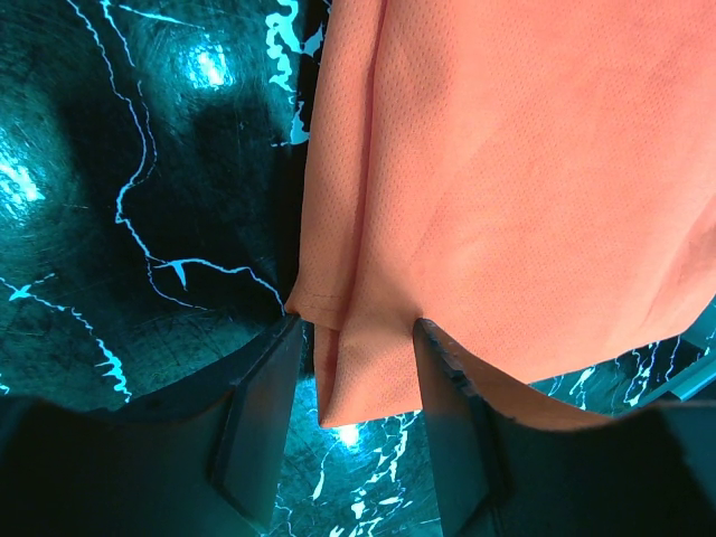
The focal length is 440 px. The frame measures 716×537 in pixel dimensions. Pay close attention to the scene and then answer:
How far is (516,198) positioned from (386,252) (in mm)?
54

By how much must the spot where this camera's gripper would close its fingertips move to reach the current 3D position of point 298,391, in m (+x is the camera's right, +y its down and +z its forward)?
(-0.022, 0.026, 0.018)

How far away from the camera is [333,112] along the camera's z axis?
115 mm

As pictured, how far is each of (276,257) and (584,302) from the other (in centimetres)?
13.6

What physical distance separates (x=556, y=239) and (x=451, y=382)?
0.10 metres

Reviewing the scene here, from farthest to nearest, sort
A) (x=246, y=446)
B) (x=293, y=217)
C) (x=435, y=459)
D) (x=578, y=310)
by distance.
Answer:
(x=578, y=310), (x=293, y=217), (x=435, y=459), (x=246, y=446)

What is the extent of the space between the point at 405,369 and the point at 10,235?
0.407 feet

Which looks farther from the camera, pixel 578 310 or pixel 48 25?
pixel 578 310

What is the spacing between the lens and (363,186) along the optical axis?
125 millimetres

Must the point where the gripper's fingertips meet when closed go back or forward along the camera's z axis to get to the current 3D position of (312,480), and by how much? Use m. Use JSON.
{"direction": "forward", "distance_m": 0.048}

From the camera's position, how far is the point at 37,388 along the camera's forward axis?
12.2cm

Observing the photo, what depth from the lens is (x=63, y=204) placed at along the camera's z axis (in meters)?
0.10

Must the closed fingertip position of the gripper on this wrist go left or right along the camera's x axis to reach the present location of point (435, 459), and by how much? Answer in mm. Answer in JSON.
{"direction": "right", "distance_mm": 22}

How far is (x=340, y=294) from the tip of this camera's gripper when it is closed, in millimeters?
17

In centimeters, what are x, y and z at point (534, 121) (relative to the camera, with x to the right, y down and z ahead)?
(5.7, -4.9, 14.2)

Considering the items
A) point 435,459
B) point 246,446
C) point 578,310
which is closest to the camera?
point 246,446

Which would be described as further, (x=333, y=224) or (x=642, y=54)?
(x=642, y=54)

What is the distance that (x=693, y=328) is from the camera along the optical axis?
318 millimetres

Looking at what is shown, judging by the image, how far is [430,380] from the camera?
0.12m

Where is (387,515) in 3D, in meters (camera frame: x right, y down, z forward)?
(0.016, 0.135, 0.242)

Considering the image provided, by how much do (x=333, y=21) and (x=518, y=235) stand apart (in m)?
0.10

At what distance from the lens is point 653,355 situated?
12.16 inches

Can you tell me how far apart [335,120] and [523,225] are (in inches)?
3.25

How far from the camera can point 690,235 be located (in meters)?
0.21

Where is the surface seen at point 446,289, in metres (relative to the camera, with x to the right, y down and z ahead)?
(0.031, 0.006, 0.155)

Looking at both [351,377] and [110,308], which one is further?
[351,377]

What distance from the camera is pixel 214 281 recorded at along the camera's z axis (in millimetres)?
132
